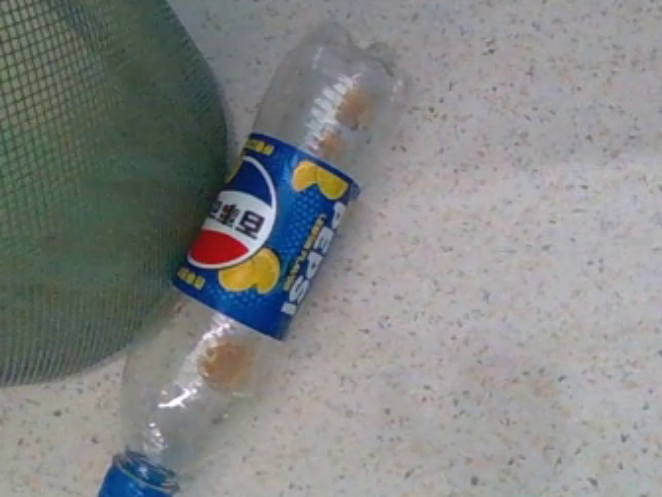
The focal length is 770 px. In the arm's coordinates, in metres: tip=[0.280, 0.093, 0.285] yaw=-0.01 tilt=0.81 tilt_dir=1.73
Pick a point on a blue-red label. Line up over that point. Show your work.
Blue-red label: pixel (255, 259)
Where the gripper would land: (447, 410)
Gap right in the picture ≈ -0.075 m
Gap up in the picture ≈ 0.060 m
Picture right, in the arm's axes = (cos(yaw), sin(yaw)) = (cos(-0.01), sin(-0.01)) = (1.000, -0.010)
Picture up, in the arm's axes = (-sin(yaw), cos(yaw)) = (0.010, 1.000)
Move = gap right × picture right + gap up × picture up = -0.075 × (1.000, -0.010) + 0.060 × (0.010, 1.000) = (-0.074, 0.061) m
Target = tip + move = (0.280, 0.093) + (-0.074, 0.061) = (0.206, 0.154) m
Distance to move = √((-0.074)² + 0.061²) = 0.096 m
Already lined up (within 0.02 m)? 0.096 ≥ 0.02, so no
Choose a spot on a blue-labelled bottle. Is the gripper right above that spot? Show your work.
Blue-labelled bottle: pixel (333, 101)
Where the gripper would land: (447, 410)
Gap right in the picture ≈ -0.041 m
Gap up in the picture ≈ 0.132 m
Picture right, in the arm's axes = (cos(yaw), sin(yaw)) = (cos(-0.01), sin(-0.01)) = (1.000, -0.010)
Picture up, in the arm's axes = (-sin(yaw), cos(yaw)) = (0.010, 1.000)
Move = gap right × picture right + gap up × picture up = -0.041 × (1.000, -0.010) + 0.132 × (0.010, 1.000) = (-0.040, 0.132) m
Target = tip + move = (0.280, 0.093) + (-0.040, 0.132) = (0.240, 0.225) m
Distance to move = √((-0.040)² + 0.132²) = 0.138 m
Lined up (within 0.02 m)? 0.138 ≥ 0.02, so no
